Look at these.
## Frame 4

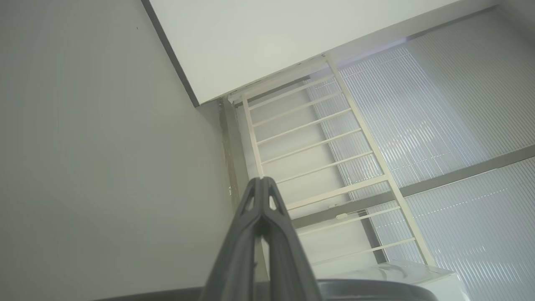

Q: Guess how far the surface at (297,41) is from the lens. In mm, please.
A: 1215 millimeters
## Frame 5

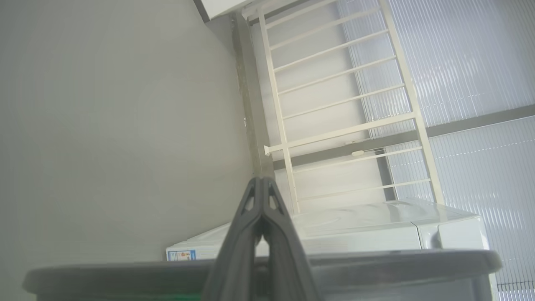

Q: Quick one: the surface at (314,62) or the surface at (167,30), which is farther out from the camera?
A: the surface at (314,62)
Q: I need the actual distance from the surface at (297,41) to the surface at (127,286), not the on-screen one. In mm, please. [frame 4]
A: 1356 millimeters
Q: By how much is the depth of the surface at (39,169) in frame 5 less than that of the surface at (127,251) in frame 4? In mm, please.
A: 220 millimeters
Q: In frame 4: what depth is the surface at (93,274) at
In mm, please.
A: 505 millimeters
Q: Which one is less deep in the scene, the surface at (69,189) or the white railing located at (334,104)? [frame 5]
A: the surface at (69,189)
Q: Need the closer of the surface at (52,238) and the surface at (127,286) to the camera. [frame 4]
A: the surface at (52,238)
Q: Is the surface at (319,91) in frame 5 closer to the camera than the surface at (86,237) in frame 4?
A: no
